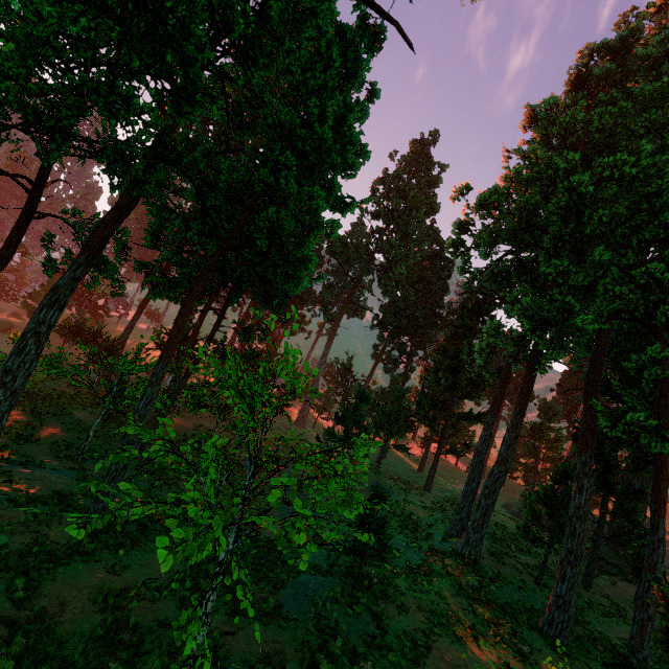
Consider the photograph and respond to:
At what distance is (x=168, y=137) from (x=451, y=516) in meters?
27.6

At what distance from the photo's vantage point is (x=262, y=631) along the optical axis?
966cm

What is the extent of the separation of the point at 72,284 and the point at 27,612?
11266 millimetres

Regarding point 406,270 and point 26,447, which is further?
point 406,270

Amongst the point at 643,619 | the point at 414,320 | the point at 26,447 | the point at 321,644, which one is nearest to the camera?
the point at 321,644

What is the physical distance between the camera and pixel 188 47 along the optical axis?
315 inches

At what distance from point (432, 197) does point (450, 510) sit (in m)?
40.0

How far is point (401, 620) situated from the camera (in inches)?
460

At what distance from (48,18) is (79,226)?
23.1 feet

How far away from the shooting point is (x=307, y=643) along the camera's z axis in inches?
374

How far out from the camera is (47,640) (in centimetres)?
734

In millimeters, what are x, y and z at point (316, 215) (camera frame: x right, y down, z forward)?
(-933, -6052, 17062)

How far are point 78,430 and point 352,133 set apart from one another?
81.5 ft

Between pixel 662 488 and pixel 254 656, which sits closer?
pixel 254 656

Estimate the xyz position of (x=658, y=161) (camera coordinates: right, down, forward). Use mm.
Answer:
(13594, -7269, 14055)

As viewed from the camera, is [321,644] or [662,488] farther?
[662,488]

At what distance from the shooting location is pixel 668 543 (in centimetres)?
4238

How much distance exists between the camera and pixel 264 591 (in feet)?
40.4

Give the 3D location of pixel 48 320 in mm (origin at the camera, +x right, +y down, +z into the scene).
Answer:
(-11612, -573, 13586)

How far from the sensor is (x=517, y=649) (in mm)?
11914

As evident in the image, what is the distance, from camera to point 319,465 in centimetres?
554

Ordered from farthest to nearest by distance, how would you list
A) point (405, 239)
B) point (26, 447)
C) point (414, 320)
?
point (405, 239) → point (414, 320) → point (26, 447)

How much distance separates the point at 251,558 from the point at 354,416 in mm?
14587
